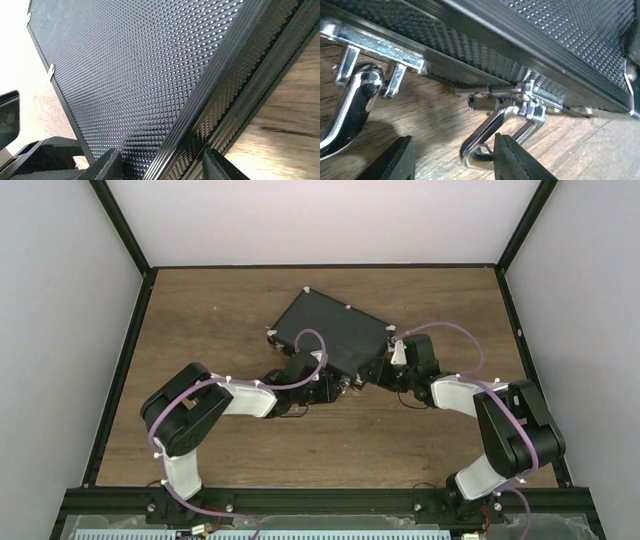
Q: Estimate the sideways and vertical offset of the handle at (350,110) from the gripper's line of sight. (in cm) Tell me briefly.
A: Shift it 2.9 cm left and 3.3 cm up.
